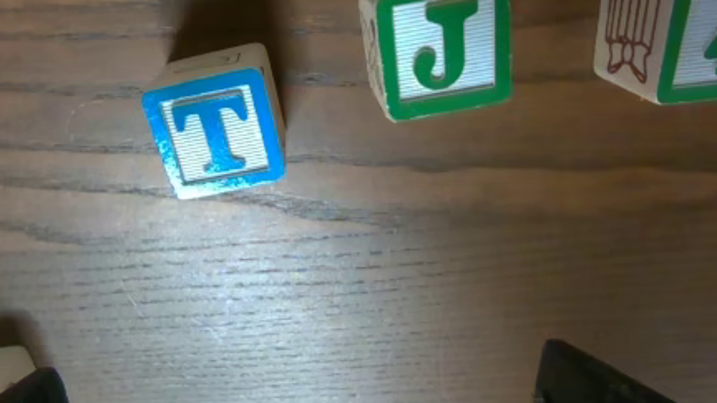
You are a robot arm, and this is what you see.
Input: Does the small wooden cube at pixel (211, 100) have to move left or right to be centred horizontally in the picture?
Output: right
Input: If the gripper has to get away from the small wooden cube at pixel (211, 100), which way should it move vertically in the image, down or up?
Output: down
